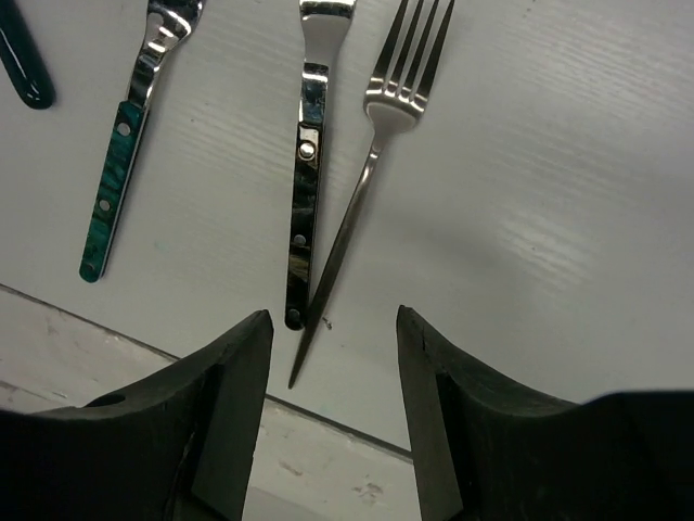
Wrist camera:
Prompt: Please report the distance between the lens and the surface at (304, 280).
a: 33.3 cm b: 69.4 cm c: 23.1 cm d: 48.1 cm
Response: c

Prompt: am i right that the silver fork at (363, 195) is further from camera than the surface at (131, 397)
a: No b: Yes
Response: b

Prompt: Compute the depth of the surface at (611, 52) in camera coordinates.
a: 17.0 cm b: 10.2 cm
Response: a

Prompt: depth of the surface at (63, 138)
a: 13.3 cm b: 22.7 cm
Response: b

